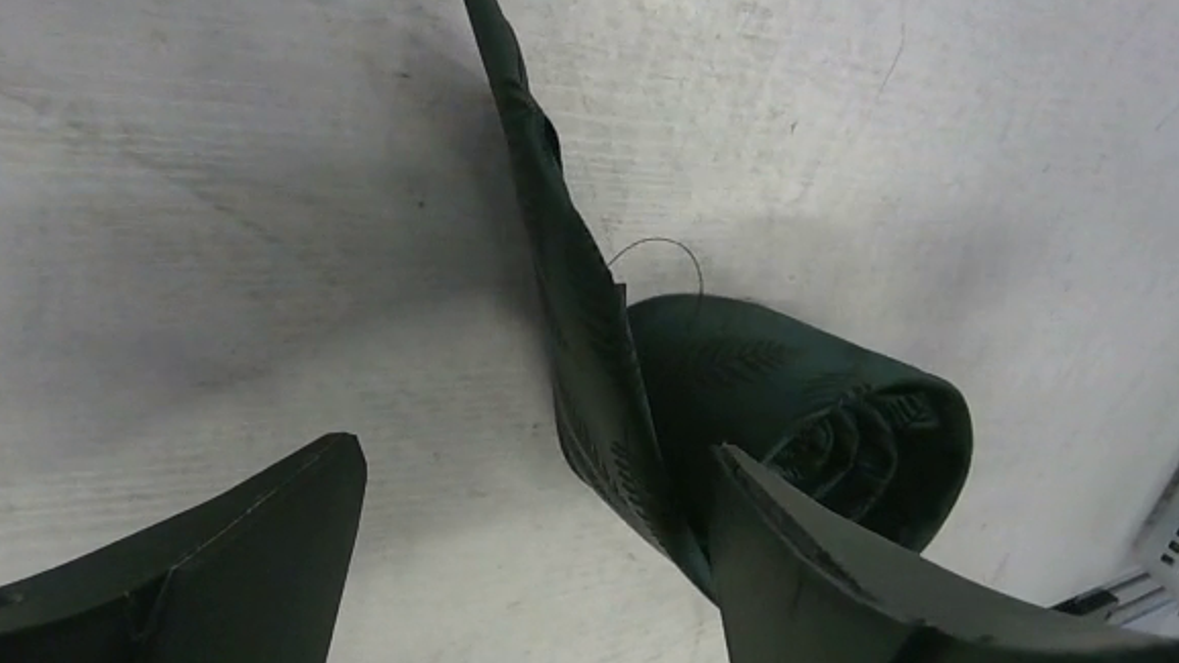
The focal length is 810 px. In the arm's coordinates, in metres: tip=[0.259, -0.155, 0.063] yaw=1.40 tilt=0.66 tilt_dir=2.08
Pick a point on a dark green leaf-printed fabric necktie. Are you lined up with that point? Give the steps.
Dark green leaf-printed fabric necktie: pixel (663, 378)
Spot straight below the gripper: (426, 352)
Error right in the picture: about 0.045 m
Error up in the picture: about -0.004 m
Picture right, in the arm's axes = (cos(yaw), sin(yaw)) = (cos(1.40), sin(1.40)) = (0.170, 0.985)
Picture up, in the arm's axes = (-sin(yaw), cos(yaw)) = (-0.985, 0.170)
Move = error right * picture right + error up * picture up = 0.045 * (0.170, 0.985) + (-0.004) * (-0.985, 0.170) = (0.012, 0.044) m
Goal = tip + move = (0.259, -0.155) + (0.012, 0.044) = (0.271, -0.111) m
Length of the move = sqrt(0.012^2 + 0.044^2) = 0.046 m
Lined up (within 0.02 m)? 0.046 >= 0.02, so no
